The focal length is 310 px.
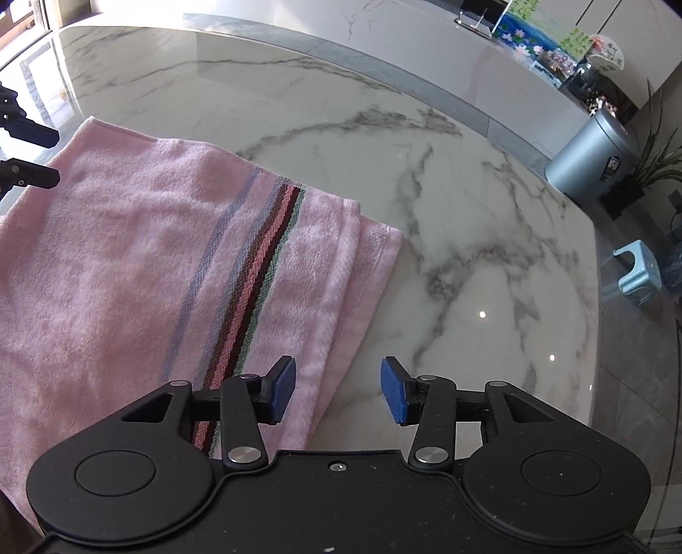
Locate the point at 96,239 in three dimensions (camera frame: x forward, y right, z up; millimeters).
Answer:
(184, -179, 34)

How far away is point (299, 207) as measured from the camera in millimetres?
229

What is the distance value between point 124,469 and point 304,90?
366 mm

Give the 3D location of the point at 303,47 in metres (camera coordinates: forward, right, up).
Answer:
(1.054, -0.148, 0.994)

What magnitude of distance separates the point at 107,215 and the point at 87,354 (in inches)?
4.26

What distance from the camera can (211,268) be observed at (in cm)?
18.6

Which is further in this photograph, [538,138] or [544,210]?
[538,138]

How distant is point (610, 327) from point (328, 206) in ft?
3.892

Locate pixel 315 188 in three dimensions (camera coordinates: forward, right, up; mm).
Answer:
(242, -18, 76)

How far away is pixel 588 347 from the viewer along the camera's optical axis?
256mm

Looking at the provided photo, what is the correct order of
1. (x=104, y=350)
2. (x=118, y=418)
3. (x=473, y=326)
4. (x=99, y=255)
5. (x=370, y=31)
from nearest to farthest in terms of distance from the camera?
(x=118, y=418) → (x=104, y=350) → (x=99, y=255) → (x=473, y=326) → (x=370, y=31)

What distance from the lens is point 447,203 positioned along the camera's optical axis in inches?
11.01

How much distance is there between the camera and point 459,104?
1.103 metres

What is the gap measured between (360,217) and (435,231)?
0.222 ft

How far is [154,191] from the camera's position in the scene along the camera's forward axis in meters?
0.202

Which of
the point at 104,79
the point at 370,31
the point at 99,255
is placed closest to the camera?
the point at 99,255

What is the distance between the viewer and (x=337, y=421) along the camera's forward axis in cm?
18.8

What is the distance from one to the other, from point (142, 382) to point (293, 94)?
310 mm

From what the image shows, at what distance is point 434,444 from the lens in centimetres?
6.0

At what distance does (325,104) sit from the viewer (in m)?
0.303

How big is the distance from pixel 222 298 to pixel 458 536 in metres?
0.177

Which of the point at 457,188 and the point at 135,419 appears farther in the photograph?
the point at 457,188

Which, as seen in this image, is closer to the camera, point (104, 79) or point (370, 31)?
point (104, 79)
